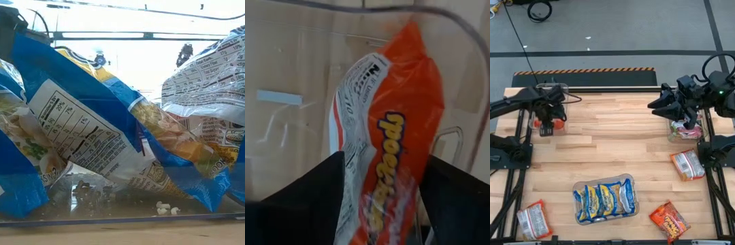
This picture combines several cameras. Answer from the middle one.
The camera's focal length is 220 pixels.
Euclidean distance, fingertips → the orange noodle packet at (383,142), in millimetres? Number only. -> 23
